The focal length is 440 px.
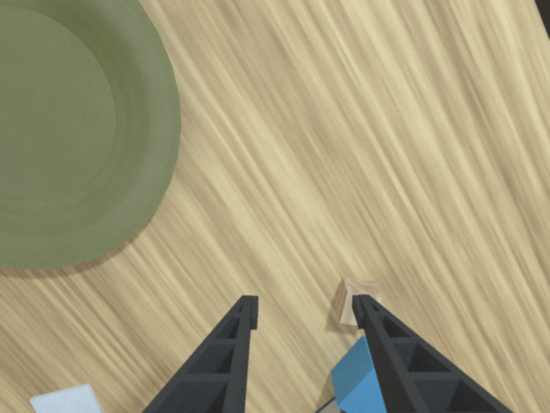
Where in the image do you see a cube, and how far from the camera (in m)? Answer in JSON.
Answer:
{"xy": [346, 294], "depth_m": 0.303}

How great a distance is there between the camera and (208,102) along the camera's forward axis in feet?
0.928

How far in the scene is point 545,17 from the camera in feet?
2.196

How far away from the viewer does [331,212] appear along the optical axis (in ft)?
1.007

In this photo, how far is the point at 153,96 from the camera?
267mm

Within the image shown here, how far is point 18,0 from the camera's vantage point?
10.18 inches

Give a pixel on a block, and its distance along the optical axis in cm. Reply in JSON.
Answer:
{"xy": [357, 382], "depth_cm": 30.8}

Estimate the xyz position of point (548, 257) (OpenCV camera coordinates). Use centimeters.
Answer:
(19.6, 3.6, 31.8)

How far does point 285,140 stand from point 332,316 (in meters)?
0.138

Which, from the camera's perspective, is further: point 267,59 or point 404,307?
point 404,307

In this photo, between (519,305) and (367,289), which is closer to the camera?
(367,289)

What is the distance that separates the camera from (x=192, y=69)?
0.276 metres

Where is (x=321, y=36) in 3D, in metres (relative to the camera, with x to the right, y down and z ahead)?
(0.028, -0.104, 0.270)

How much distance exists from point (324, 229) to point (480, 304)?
133 mm

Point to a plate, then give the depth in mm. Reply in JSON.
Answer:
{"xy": [81, 128], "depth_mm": 284}

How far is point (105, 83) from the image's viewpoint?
0.275 m

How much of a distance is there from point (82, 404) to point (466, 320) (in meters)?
0.308

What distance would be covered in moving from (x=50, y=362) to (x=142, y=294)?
0.321 feet

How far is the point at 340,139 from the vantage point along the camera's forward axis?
0.291 metres

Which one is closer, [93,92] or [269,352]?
[93,92]
